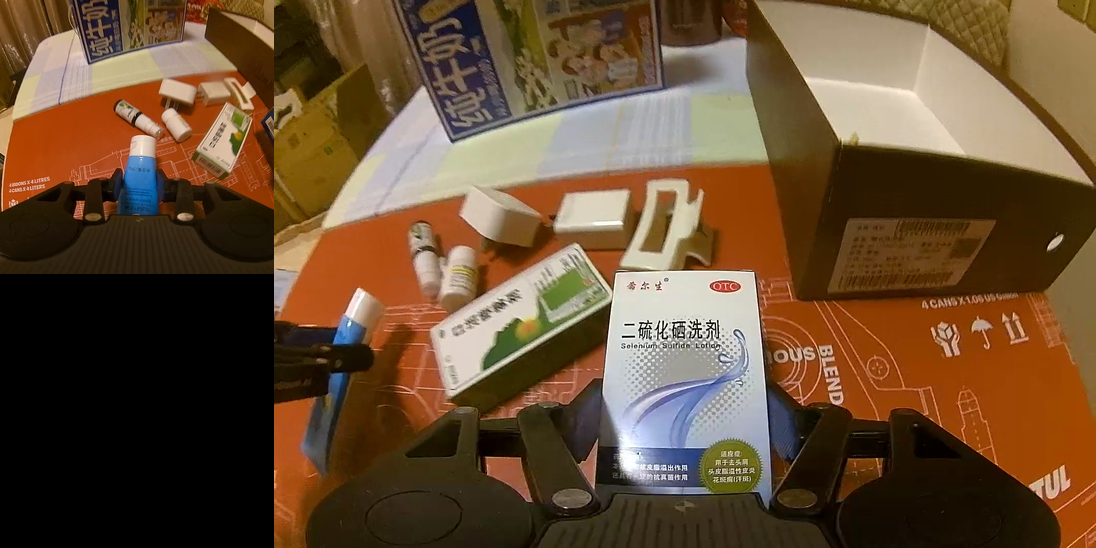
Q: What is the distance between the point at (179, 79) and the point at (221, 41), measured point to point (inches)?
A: 8.6
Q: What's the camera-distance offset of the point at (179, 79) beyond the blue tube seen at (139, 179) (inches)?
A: 6.6
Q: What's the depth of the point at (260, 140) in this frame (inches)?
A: 8.6
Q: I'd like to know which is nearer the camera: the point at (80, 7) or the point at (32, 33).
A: point at (80, 7)
